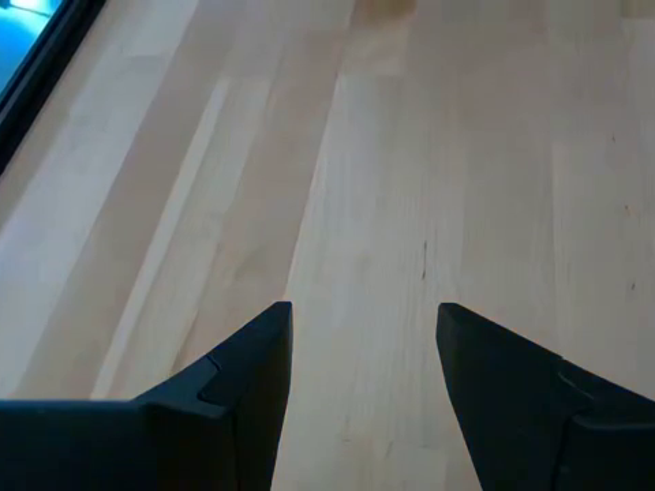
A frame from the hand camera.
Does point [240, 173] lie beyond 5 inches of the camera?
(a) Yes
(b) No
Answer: (a) Yes
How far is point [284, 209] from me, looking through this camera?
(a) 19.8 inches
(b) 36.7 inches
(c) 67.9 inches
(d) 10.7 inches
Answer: (d) 10.7 inches
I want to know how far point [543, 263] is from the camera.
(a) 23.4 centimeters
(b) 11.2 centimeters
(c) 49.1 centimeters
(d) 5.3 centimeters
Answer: (a) 23.4 centimeters
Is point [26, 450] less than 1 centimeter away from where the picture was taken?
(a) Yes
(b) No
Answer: (b) No
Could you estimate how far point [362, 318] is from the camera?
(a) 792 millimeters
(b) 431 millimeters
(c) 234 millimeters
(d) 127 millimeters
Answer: (c) 234 millimeters
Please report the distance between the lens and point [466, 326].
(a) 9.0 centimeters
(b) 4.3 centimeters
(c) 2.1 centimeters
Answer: (a) 9.0 centimeters
